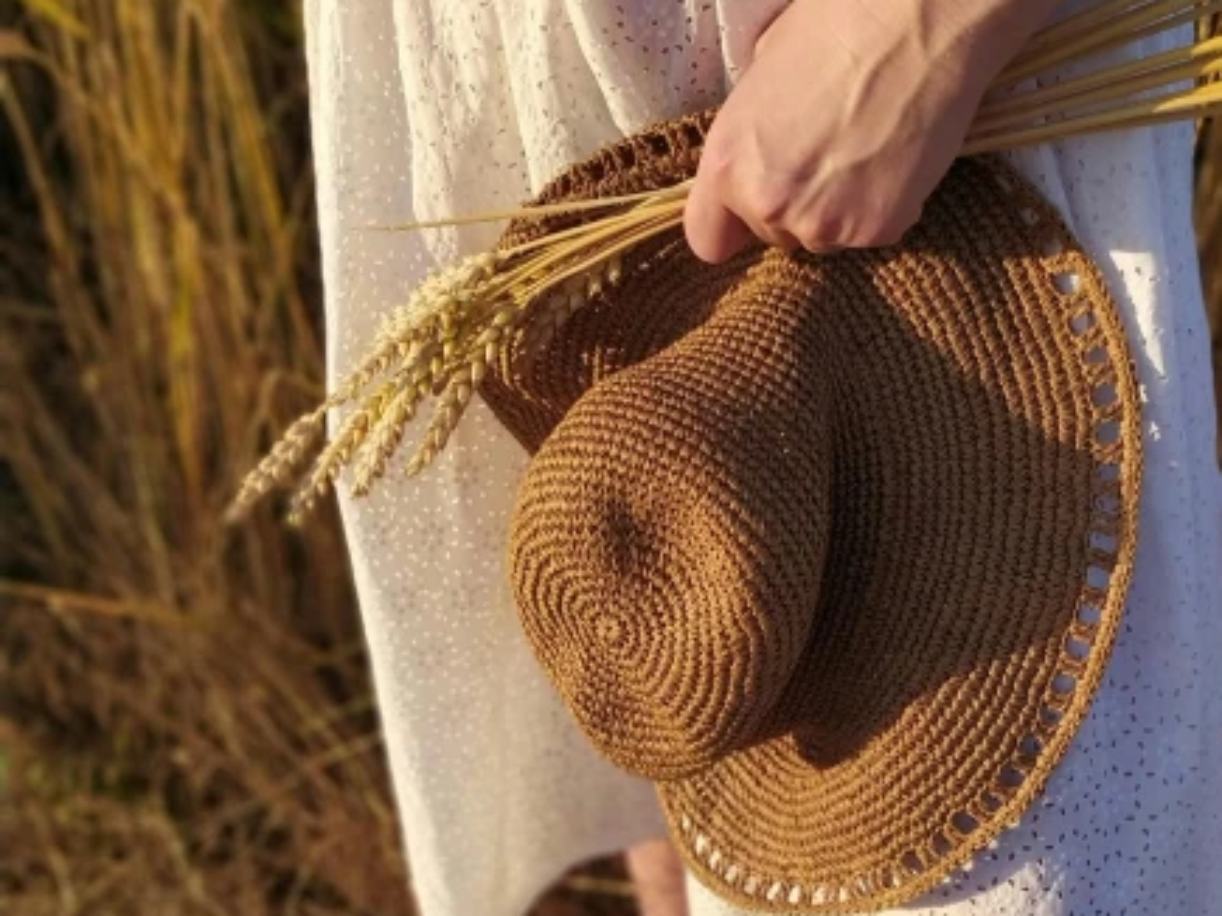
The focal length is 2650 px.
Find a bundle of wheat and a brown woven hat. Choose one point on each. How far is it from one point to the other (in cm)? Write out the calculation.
Bundle of wheat: pixel (1004, 116), depth: about 99.6 cm
Brown woven hat: pixel (827, 526), depth: about 100.7 cm
Difference in the image plane: about 16.7 cm
Depth difference = 100.7 - 99.6 = 1.1 cm
Distance = sqrt(difference in the image plane^2 + depth difference^2) = sqrt(16.7^2 + 1.1^2) = 16.7 cm
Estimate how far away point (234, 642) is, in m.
1.821
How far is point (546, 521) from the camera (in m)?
0.999
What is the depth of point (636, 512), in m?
0.980
